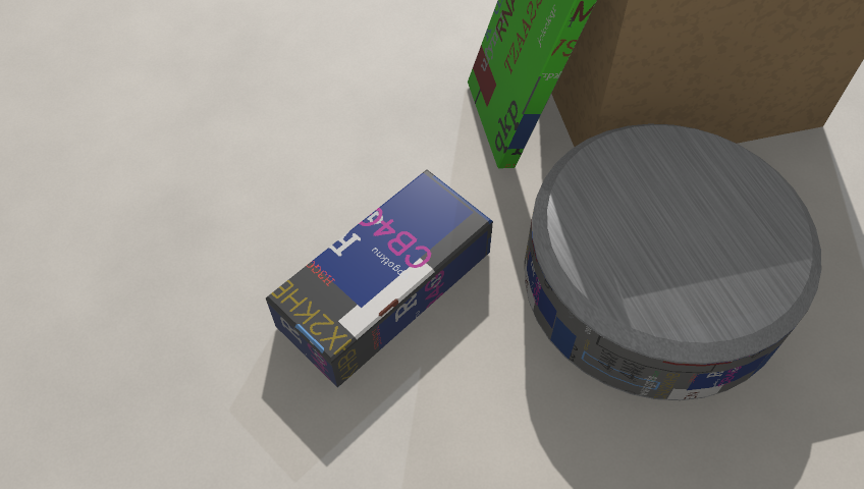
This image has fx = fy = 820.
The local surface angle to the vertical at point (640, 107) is 0°.
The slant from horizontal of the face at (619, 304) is 0°.
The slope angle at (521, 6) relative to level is 76°.
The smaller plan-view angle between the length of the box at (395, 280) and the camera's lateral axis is 45°.
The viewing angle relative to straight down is 33°.
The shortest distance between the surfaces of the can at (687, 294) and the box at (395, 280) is 1.2 cm.
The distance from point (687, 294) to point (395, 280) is 8.5 cm.
